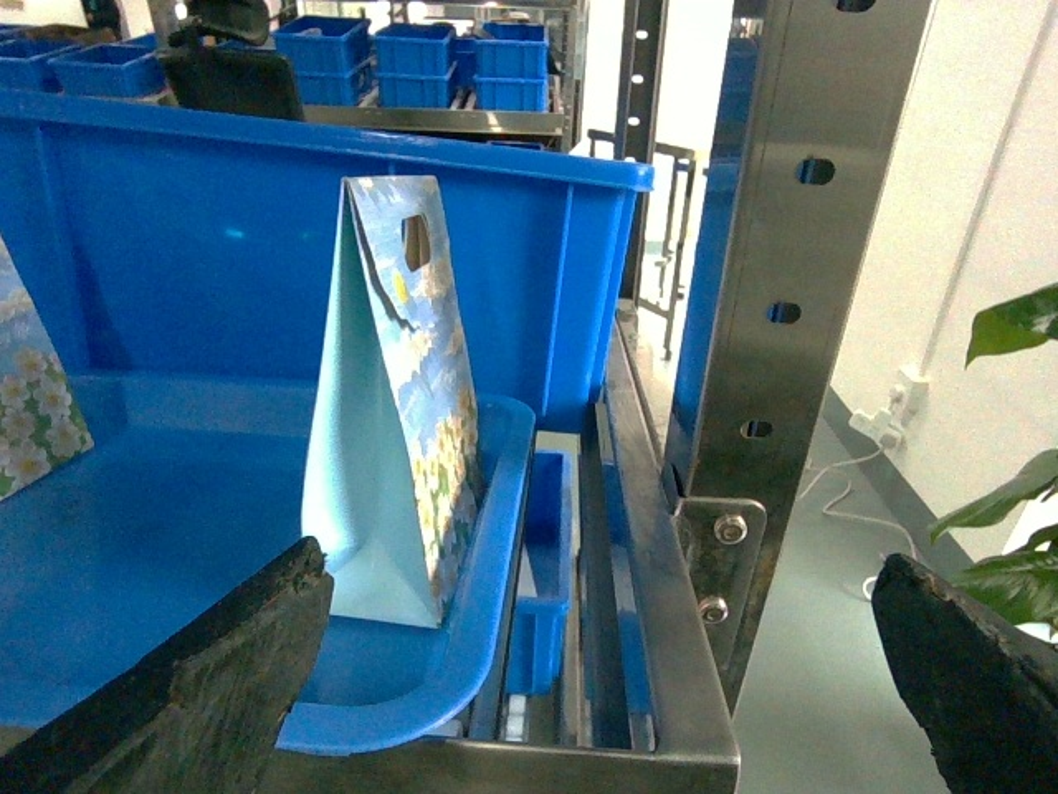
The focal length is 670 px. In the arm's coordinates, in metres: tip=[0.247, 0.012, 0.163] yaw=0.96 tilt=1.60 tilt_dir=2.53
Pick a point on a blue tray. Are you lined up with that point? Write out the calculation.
Blue tray: at (129, 538)
Going straight down, the gripper lands: below the picture
Offset right in the picture ≈ -0.192 m
Offset up in the picture ≈ 0.151 m
Picture right, in the arm's axes = (cos(yaw), sin(yaw)) = (cos(0.96), sin(0.96)) = (0.574, 0.819)
Picture up, in the arm's axes = (-sin(yaw), cos(yaw)) = (-0.819, 0.574)
Move = offset right · picture right + offset up · picture up = -0.192 · (0.574, 0.819) + 0.151 · (-0.819, 0.574) = (-0.234, -0.071) m
Goal = tip + move = (0.247, 0.012) + (-0.234, -0.071) = (0.013, -0.059) m
Distance to move = √((-0.234)² + (-0.071)²) = 0.245 m
Lined up (within 0.02 m)? 0.245 ≥ 0.02, so no
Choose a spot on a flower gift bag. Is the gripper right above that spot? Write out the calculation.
Flower gift bag: at (390, 503)
Going straight down, the gripper lands: below the picture
Offset right in the picture ≈ -0.063 m
Offset up in the picture ≈ 0.113 m
Picture right, in the arm's axes = (cos(yaw), sin(yaw)) = (cos(0.96), sin(0.96)) = (0.574, 0.819)
Picture up, in the arm's axes = (-sin(yaw), cos(yaw)) = (-0.819, 0.574)
Move = offset right · picture right + offset up · picture up = -0.063 · (0.574, 0.819) + 0.113 · (-0.819, 0.574) = (-0.129, 0.013) m
Goal = tip + move = (0.247, 0.012) + (-0.129, 0.013) = (0.118, 0.025) m
Distance to move = √((-0.129)² + 0.013²) = 0.130 m
Lined up (within 0.02 m)? 0.130 ≥ 0.02, so no
